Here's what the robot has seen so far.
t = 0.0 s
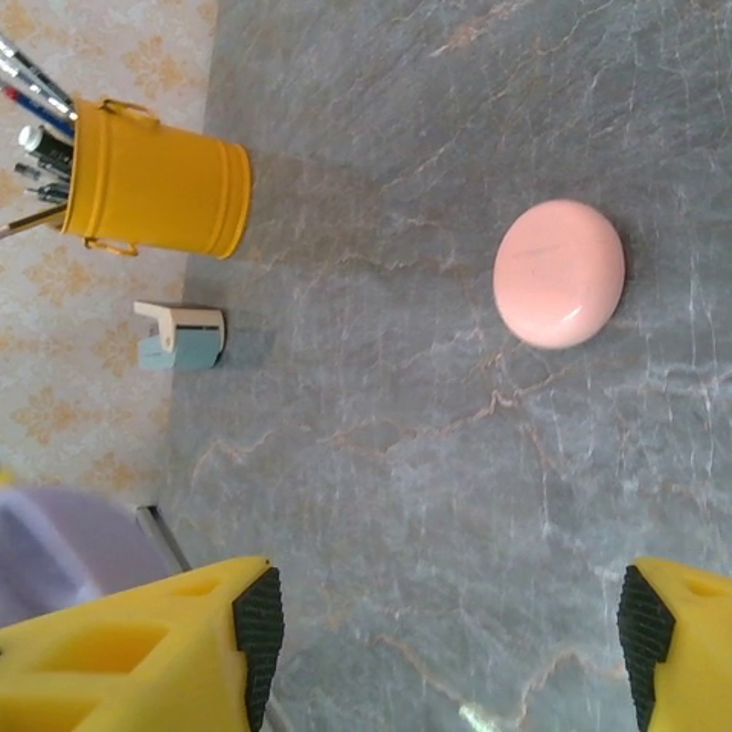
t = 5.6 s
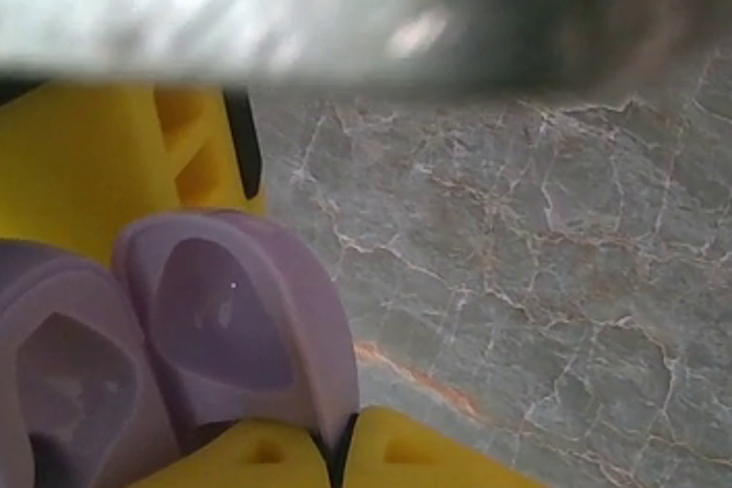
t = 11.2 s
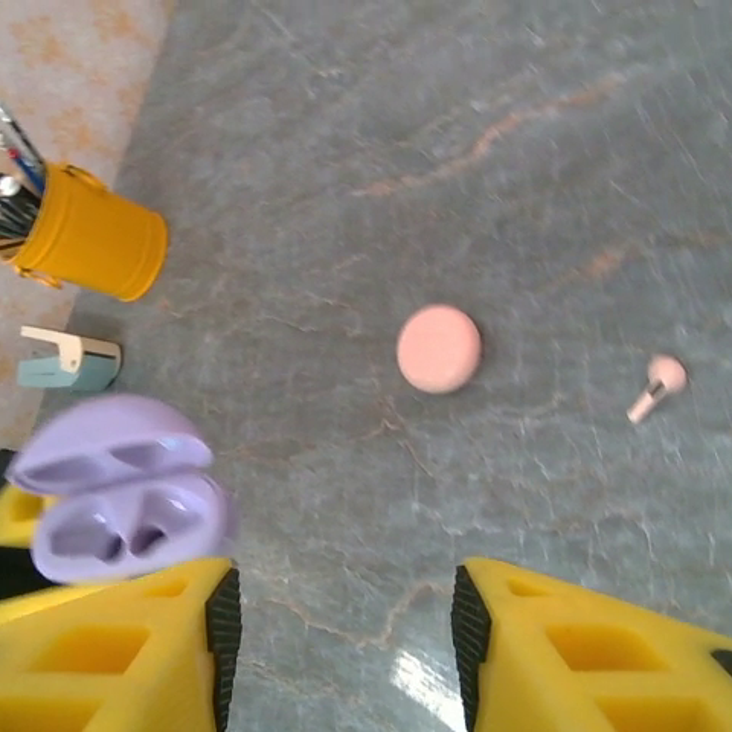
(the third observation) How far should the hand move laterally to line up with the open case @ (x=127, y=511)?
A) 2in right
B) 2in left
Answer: B
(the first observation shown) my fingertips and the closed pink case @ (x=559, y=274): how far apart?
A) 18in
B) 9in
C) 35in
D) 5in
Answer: D
